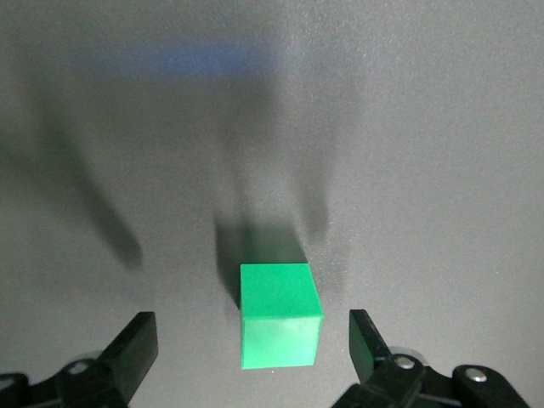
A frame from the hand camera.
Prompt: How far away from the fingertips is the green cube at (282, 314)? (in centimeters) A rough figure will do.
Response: 3 centimeters.

